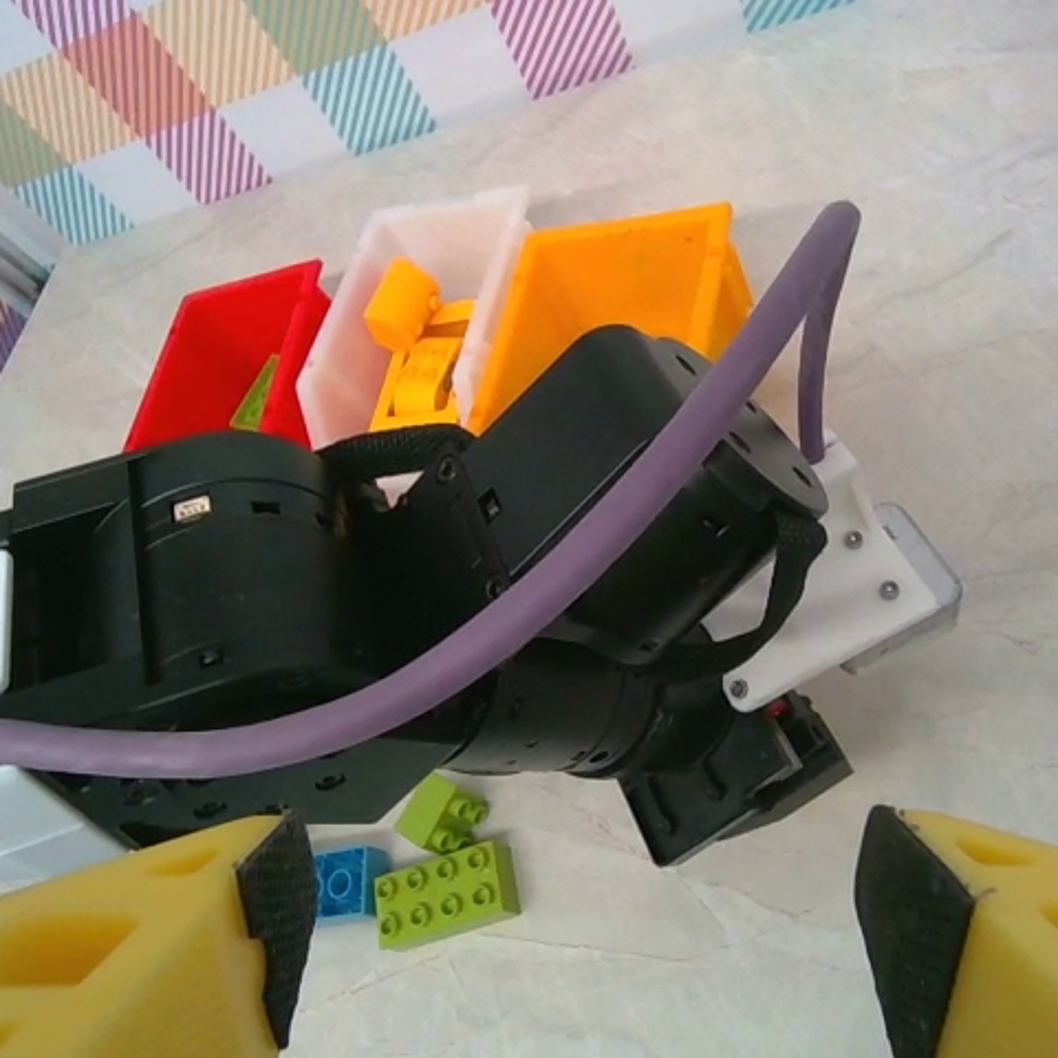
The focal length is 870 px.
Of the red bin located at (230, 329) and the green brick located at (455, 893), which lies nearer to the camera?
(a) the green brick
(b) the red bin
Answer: a
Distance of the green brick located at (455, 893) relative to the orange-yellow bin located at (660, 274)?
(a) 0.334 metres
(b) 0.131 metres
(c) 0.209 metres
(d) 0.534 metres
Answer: a
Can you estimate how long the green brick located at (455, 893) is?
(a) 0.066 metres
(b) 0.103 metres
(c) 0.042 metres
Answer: a
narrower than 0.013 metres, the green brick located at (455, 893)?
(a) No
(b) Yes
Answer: a
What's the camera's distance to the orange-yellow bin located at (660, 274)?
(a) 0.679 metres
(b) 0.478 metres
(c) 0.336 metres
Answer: b
